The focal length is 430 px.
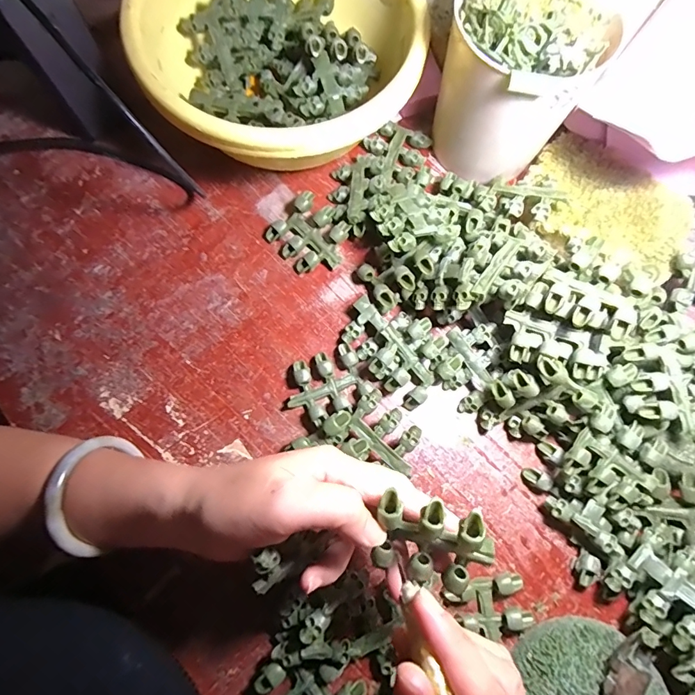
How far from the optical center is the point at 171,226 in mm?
366

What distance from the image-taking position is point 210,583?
30.0cm

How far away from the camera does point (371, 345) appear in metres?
0.34

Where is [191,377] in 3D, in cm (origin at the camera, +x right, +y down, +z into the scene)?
(-12.3, 2.4, 33.5)

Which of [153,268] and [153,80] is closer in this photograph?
[153,80]

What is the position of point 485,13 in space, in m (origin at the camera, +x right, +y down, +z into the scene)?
(0.092, -0.222, 0.283)

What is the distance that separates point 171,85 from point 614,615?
0.53 metres

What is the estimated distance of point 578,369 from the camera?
11.38 inches

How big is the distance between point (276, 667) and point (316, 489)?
153 millimetres

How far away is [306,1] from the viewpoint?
0.39 m

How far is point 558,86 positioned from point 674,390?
217 mm

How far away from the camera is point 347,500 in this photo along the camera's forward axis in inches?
8.23

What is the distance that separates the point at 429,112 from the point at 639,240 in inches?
8.29

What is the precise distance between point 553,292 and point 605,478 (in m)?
0.13

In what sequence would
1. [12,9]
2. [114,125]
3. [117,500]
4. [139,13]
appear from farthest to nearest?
[114,125], [139,13], [12,9], [117,500]

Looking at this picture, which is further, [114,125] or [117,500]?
[114,125]

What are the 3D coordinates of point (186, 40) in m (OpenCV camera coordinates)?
(-0.142, -0.271, 0.375)

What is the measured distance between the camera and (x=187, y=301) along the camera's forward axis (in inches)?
13.76

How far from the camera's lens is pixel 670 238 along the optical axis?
33.8 centimetres

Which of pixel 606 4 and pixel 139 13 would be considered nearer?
pixel 606 4

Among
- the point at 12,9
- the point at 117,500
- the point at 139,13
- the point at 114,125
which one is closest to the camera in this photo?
the point at 117,500

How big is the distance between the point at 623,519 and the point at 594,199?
0.24 m

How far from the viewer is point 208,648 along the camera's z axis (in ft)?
0.94
